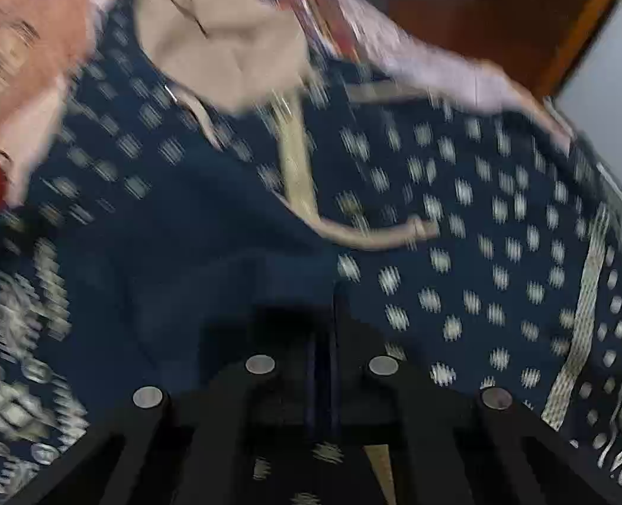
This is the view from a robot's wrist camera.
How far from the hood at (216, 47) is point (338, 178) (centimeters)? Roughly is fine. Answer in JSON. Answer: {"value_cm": 17}
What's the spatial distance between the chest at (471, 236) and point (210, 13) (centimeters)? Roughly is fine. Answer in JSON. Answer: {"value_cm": 29}
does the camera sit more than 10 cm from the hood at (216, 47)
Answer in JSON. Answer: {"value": true}
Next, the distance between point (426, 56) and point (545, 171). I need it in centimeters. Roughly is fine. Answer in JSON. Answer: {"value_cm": 22}
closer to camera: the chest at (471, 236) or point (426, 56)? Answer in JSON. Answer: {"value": "chest at (471, 236)"}
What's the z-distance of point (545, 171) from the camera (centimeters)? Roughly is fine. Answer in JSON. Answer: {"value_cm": 21}
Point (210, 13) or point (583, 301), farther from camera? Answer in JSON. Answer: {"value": "point (210, 13)"}
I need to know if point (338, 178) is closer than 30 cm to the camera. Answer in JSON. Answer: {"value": true}
